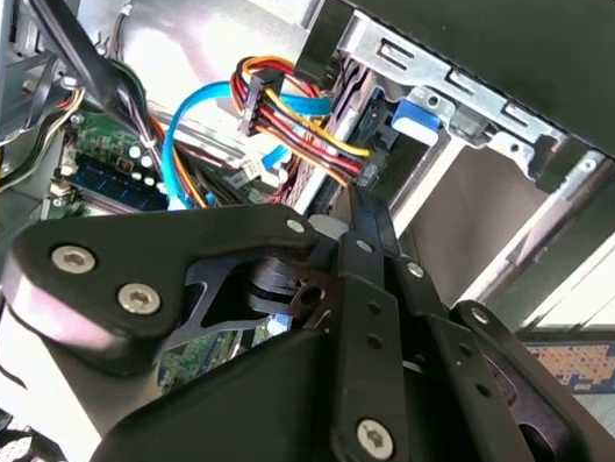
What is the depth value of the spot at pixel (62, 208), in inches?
14.1 in
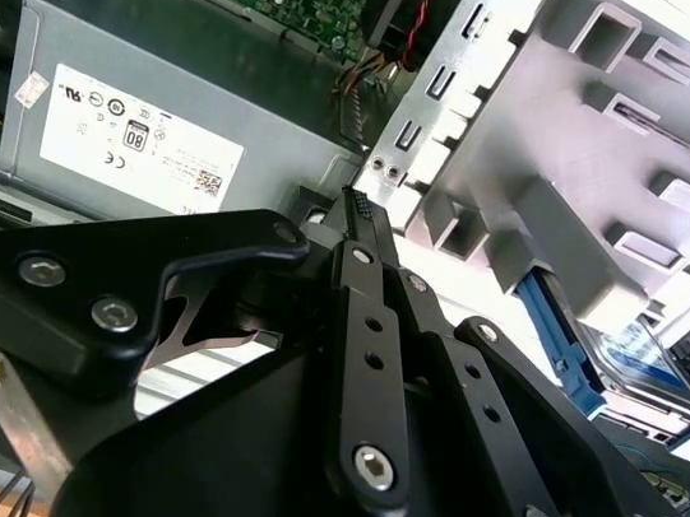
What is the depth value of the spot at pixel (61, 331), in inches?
2.6 in
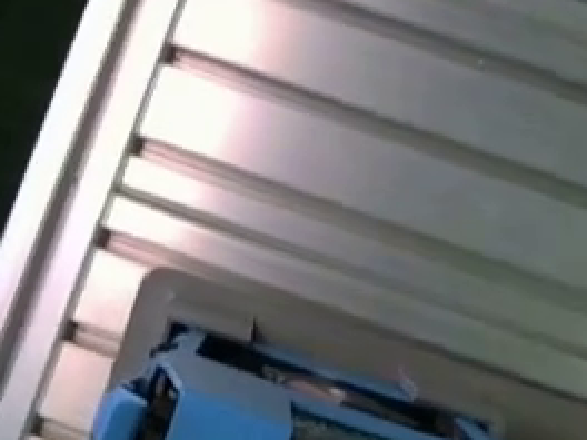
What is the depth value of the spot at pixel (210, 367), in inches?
9.1 in
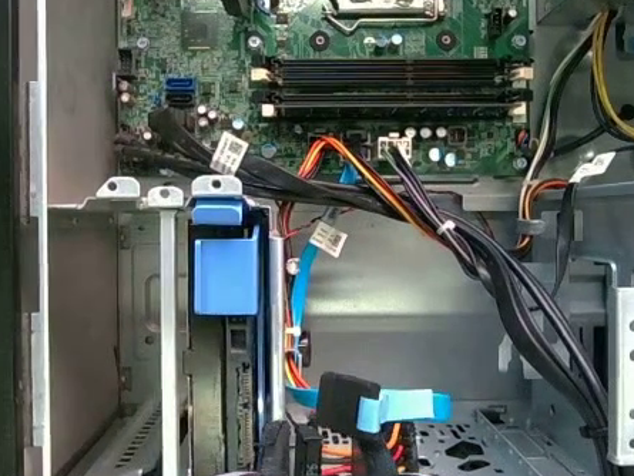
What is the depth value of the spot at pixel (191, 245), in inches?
7.6 in
